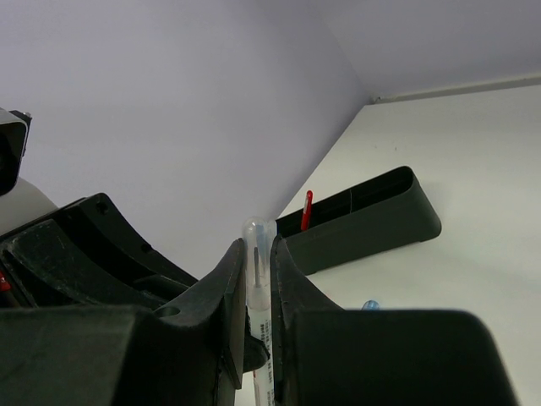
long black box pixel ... (x=372, y=224)
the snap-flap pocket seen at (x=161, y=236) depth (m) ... Not found
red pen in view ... Yes
